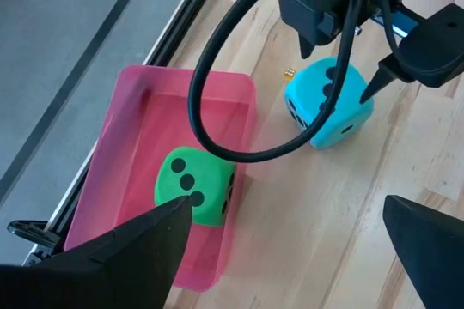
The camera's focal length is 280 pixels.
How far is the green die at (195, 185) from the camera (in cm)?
30.6
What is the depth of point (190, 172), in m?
0.304
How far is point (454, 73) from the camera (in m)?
0.192
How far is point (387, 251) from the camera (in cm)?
33.4
